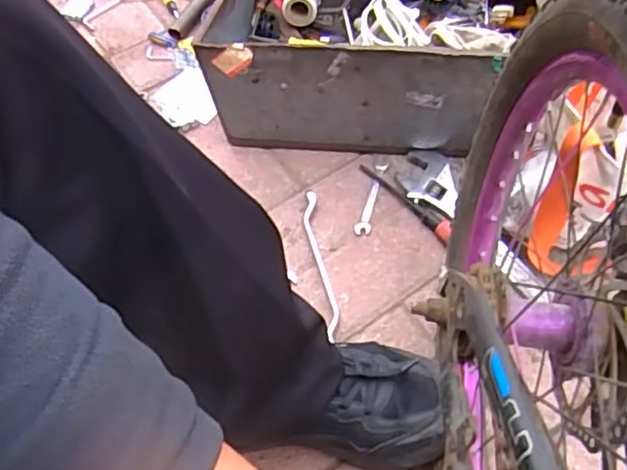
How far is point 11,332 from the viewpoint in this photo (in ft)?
0.93

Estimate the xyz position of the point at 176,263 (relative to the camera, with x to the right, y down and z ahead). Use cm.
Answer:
(-8.7, 1.8, 40.7)

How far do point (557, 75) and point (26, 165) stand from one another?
1.109ft

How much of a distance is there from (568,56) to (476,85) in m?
0.28

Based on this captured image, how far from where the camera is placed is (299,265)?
2.405 feet

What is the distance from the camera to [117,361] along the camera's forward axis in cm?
30.7

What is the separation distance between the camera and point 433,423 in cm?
52.5

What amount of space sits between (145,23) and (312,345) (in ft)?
2.34

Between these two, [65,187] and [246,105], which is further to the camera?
[246,105]

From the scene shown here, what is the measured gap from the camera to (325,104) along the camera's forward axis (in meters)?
0.74

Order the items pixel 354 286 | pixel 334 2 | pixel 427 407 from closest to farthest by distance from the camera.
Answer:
1. pixel 427 407
2. pixel 354 286
3. pixel 334 2

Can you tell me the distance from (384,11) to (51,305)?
54.1 centimetres

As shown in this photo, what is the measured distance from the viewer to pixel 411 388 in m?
0.55

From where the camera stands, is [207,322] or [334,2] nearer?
[207,322]

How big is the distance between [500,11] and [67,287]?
66.4 cm

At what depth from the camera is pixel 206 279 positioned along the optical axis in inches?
16.42

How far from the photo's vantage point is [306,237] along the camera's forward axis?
0.75 meters

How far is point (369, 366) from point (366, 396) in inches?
1.12

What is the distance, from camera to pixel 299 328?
1.589ft

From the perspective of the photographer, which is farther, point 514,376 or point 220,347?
point 220,347

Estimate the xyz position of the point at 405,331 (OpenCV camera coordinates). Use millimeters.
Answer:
(99, 103, 662)

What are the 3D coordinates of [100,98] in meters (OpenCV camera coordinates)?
(-0.113, -0.074, 0.339)

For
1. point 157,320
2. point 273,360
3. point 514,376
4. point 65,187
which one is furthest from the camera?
point 273,360
